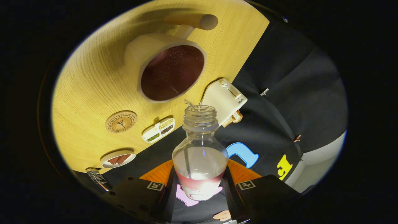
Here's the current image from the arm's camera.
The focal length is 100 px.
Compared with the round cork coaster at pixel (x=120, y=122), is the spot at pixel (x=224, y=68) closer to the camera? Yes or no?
No
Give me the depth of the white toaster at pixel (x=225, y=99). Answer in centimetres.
Somewhere near 37.3 centimetres.
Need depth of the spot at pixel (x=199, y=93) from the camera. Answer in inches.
It's roughly 16.4 inches from the lens.
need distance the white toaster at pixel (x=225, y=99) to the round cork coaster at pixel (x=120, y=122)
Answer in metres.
Around 0.351 metres, point to point.
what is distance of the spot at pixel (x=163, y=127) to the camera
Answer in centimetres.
I'd estimate 39.1 centimetres.
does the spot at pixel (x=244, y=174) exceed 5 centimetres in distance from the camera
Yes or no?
Yes
